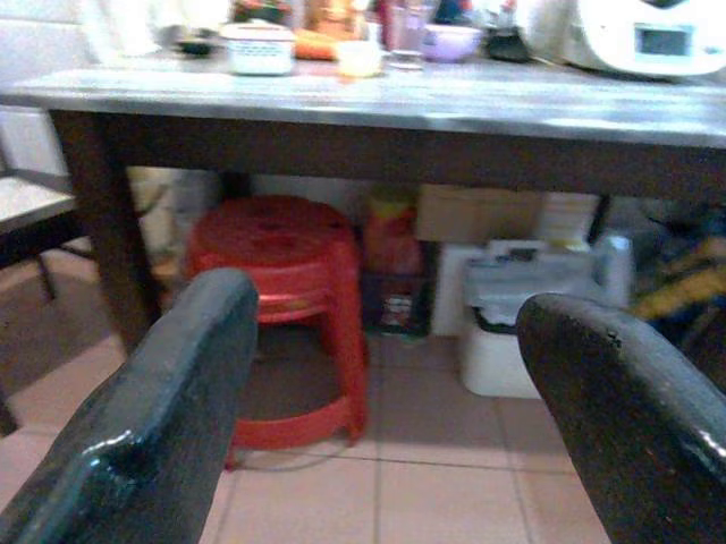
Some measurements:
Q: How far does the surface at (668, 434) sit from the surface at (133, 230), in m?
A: Approximately 0.766 m.
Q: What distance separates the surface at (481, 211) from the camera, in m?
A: Somewhere near 1.094 m.
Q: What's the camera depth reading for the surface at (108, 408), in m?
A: Around 0.059 m.
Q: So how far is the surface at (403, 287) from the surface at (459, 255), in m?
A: Roughly 0.178 m in a straight line.
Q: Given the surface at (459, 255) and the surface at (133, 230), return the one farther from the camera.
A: The surface at (459, 255), I'd say.
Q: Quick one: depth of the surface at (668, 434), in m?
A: Looks like 0.060 m.
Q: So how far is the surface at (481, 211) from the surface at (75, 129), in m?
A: That's roughly 0.821 m.
